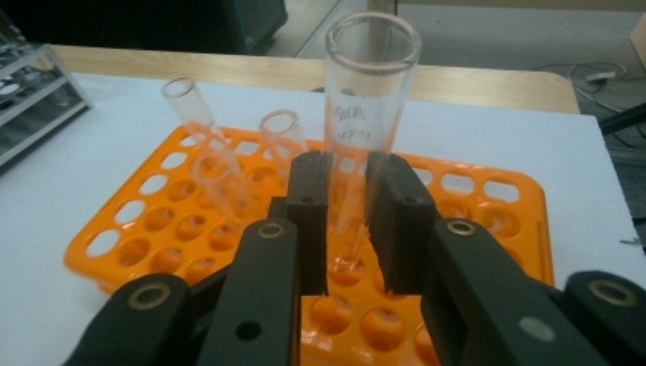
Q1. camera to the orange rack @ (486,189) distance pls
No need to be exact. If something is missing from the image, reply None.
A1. 19cm

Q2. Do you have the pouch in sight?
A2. no

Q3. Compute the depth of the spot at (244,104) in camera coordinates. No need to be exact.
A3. 34cm

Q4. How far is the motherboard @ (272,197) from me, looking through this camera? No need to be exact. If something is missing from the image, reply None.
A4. None

